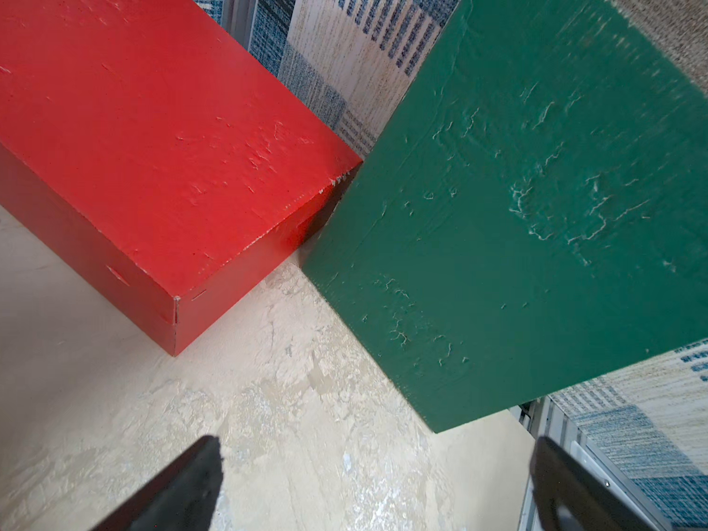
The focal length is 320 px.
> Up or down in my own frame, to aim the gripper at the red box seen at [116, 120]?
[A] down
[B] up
[B] up
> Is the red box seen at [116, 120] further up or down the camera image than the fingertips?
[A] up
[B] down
[A] up
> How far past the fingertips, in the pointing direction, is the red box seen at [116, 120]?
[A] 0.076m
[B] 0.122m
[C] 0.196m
[C] 0.196m
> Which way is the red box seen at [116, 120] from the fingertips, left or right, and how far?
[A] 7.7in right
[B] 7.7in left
[B] 7.7in left
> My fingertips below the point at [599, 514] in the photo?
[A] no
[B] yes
[A] no
